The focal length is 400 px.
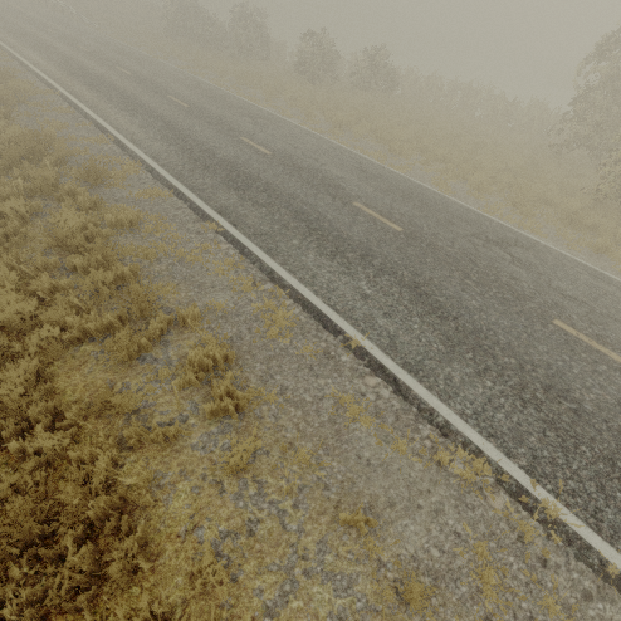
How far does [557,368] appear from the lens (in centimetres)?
653

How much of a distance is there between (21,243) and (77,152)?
17.1 feet

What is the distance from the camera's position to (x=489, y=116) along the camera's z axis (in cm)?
2315

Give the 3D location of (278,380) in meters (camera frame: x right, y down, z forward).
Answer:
(-0.47, 1.06, 6.07)

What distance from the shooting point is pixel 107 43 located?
87.9 feet

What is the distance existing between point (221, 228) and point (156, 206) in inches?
80.3

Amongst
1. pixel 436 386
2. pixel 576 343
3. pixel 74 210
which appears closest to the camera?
pixel 436 386

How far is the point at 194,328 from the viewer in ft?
21.6

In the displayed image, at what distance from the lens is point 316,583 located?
13.0 ft

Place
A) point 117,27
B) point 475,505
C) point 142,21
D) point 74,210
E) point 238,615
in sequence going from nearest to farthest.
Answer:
point 238,615 < point 475,505 < point 74,210 < point 117,27 < point 142,21

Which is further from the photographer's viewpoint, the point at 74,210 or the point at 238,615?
the point at 74,210

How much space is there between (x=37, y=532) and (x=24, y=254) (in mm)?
5877

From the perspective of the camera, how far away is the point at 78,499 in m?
4.16

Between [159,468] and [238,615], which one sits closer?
[238,615]

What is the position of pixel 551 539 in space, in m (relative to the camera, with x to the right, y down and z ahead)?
(2.83, 2.69, 4.48)

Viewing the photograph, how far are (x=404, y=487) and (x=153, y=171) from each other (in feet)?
34.7

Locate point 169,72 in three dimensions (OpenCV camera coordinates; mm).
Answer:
(-7406, -12551, 22141)

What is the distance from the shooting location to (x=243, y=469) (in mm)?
4870

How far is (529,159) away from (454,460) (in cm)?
1670

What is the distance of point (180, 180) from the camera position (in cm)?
1115

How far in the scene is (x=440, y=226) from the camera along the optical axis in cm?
1054

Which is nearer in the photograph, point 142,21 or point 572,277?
point 572,277

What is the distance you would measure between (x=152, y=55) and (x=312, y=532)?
29119mm
